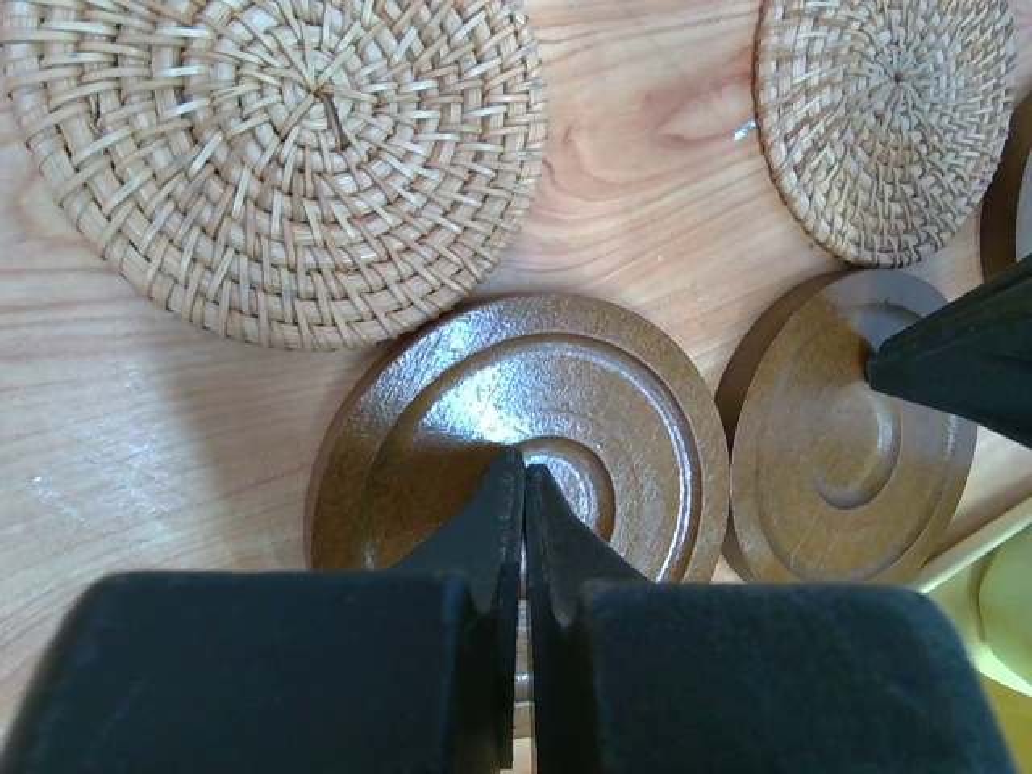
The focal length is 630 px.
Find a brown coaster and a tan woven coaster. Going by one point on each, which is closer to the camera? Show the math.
Brown coaster: pixel (847, 471), depth ~ 19.8 cm
Tan woven coaster: pixel (307, 173), depth ~ 12.6 cm
Compare the depths: 12.6 < 19.8
Closer: tan woven coaster
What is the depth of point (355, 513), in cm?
13.3
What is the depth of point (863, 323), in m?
0.187
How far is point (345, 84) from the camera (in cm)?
12.4
